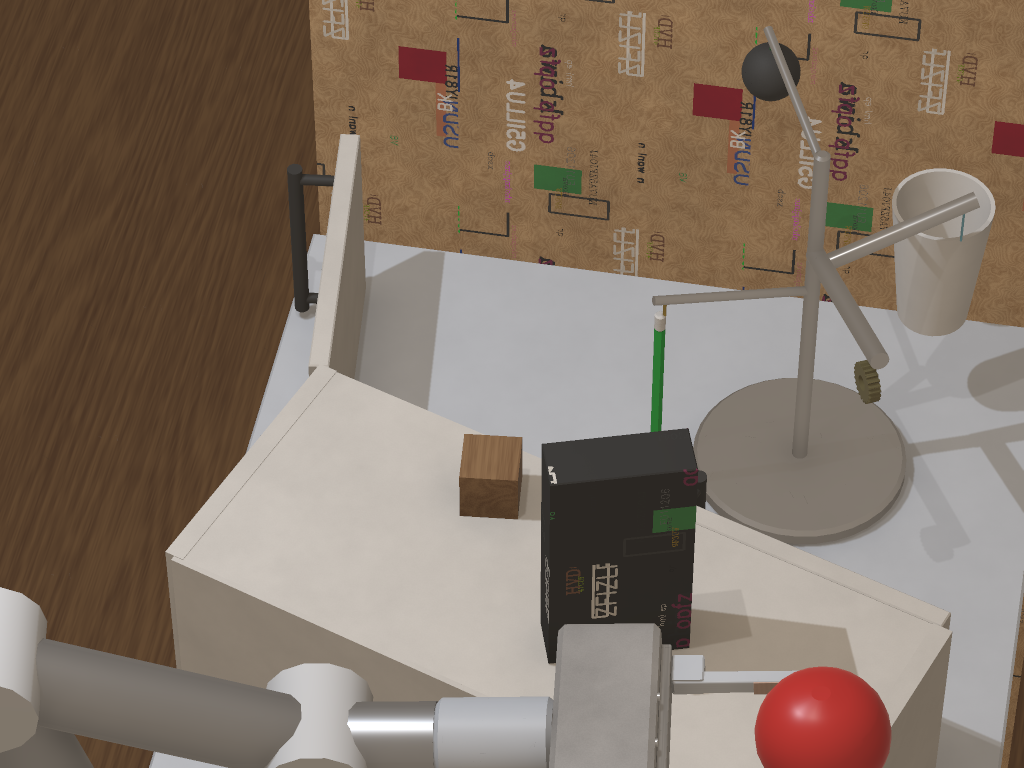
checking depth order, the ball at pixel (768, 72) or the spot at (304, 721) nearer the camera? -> The spot at (304, 721).
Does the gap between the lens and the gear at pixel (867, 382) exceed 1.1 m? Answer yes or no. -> Yes.
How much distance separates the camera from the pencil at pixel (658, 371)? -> 2.78 m.
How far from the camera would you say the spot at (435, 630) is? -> 2.59 m.
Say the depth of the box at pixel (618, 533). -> 2.49 m.
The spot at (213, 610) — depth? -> 2.65 m.
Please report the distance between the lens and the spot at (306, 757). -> 2.31 m.
